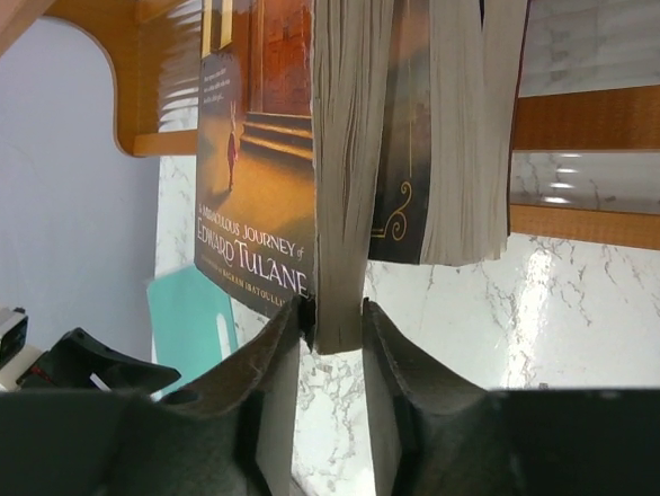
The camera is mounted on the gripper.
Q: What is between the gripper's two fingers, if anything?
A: a paperback book
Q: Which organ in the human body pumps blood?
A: the heart
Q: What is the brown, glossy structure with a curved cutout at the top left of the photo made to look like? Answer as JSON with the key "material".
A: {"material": "wood"}
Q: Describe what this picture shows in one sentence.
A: A black two-fingered gripper holds the edge of a thick paperback beside another book, with brown wooden slats and a white marbled surface behind them.
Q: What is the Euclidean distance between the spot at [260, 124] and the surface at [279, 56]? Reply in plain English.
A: ~2.5 cm
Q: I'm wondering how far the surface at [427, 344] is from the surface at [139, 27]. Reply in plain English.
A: I'd say 40.8 cm.
